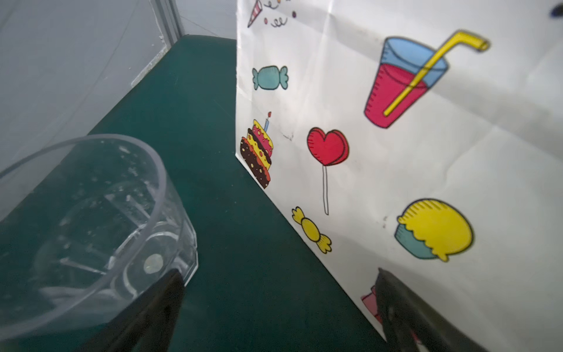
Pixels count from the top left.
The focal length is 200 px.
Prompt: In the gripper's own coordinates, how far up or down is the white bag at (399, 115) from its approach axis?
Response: Up: 72 mm

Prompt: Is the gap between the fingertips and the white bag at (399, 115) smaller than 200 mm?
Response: Yes

